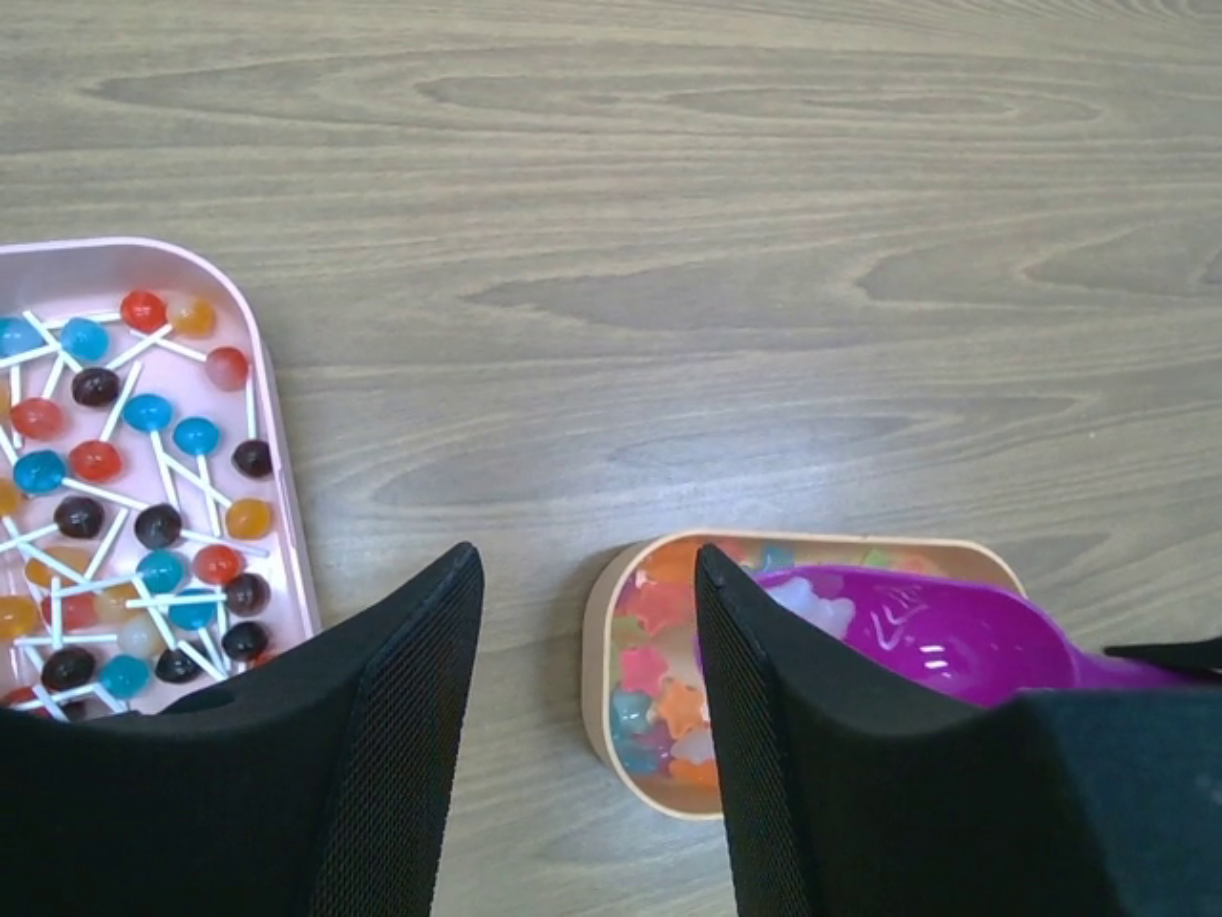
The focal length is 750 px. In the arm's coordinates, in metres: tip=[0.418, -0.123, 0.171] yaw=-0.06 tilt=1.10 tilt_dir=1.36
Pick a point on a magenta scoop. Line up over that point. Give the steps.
Magenta scoop: at (969, 640)
Spot straight below the gripper: (486, 591)
Gap right in the picture ≈ 0.149 m
Gap up in the picture ≈ -0.018 m
Picture right, in the arm's axes = (cos(yaw), sin(yaw)) = (cos(-0.06), sin(-0.06)) = (0.998, -0.060)
Picture up, in the arm's axes = (-sin(yaw), cos(yaw)) = (0.060, 0.998)
Move = gap right * picture right + gap up * picture up = 0.149 * (0.998, -0.060) + (-0.018) * (0.060, 0.998) = (0.148, -0.027) m
Goal = tip + move = (0.418, -0.123) + (0.148, -0.027) = (0.566, -0.150) m
Length of the move = sqrt(0.148^2 + (-0.027)^2) = 0.150 m
Lined up already (within 0.02 m)? 0.150 >= 0.02, so no
